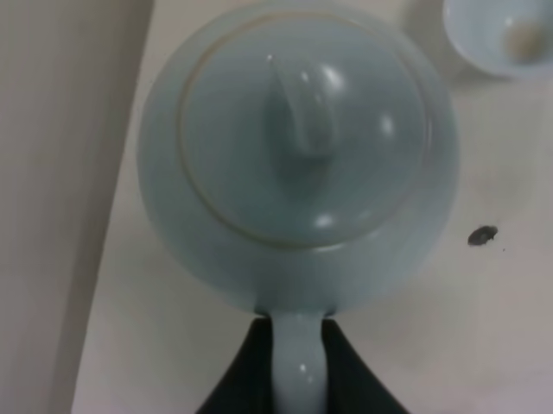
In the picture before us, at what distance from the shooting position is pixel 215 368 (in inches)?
10.52

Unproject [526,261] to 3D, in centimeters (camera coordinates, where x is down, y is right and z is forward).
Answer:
(2.3, 10.0, 21.4)

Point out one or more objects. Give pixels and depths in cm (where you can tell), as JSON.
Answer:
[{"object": "teapot", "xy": [298, 172]}, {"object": "cup", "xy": [501, 35], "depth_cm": 21.5}]

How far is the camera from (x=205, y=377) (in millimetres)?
269

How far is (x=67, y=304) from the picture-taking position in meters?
0.318

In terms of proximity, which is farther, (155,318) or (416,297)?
(155,318)

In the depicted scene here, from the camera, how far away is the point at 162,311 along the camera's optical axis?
0.285 metres

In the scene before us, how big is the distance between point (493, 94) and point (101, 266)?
224 millimetres

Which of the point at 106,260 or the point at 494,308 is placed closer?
the point at 494,308

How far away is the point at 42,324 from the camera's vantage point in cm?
31.6

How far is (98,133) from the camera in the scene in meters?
0.318

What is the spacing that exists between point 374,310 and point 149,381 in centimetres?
13.1

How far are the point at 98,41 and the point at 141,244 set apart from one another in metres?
0.122

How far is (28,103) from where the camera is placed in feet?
0.951

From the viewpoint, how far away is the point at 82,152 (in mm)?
315

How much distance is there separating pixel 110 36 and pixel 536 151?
0.787ft

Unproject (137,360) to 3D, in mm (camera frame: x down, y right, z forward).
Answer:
(85, -76, 288)
